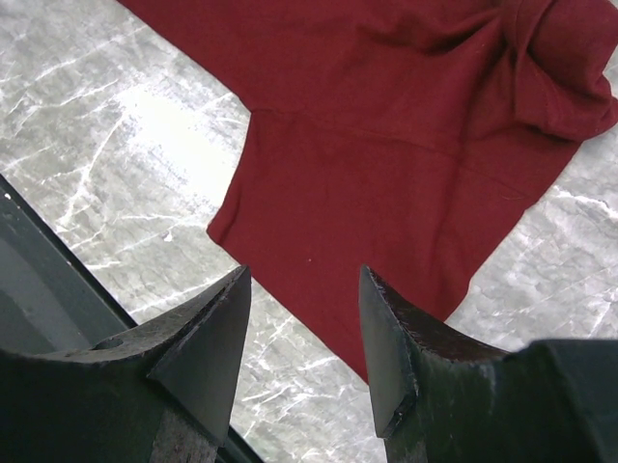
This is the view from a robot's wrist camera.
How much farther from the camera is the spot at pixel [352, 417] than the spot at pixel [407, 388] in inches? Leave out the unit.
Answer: 8.9
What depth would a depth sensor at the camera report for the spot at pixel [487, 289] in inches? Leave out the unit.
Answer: 10.7
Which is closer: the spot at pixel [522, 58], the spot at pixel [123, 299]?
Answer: spot at pixel [522, 58]
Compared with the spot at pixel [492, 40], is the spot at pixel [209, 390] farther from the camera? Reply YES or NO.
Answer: NO
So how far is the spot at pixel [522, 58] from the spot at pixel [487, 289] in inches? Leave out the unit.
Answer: 6.1
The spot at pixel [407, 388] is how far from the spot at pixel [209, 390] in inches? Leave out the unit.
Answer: 2.0
